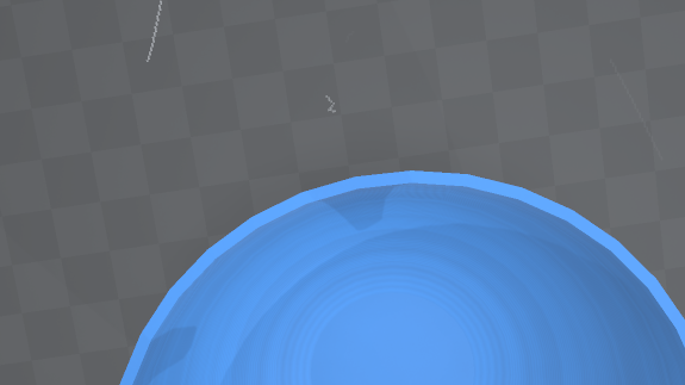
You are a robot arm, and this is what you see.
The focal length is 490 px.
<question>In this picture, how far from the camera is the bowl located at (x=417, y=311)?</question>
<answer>Approx. 18.6 centimeters.</answer>
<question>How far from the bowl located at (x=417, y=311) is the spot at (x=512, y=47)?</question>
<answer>Approx. 10.5 centimeters.</answer>
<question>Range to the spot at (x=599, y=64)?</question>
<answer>Approx. 18.3 centimeters.</answer>
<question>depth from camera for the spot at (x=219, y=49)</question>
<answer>Approx. 18.4 centimeters.</answer>
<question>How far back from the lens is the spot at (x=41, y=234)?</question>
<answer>Approx. 19.0 centimeters.</answer>
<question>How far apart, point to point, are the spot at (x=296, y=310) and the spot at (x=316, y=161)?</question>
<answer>Approx. 5.6 centimeters.</answer>
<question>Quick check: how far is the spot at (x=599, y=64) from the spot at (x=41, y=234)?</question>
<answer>Approx. 22.0 centimeters.</answer>
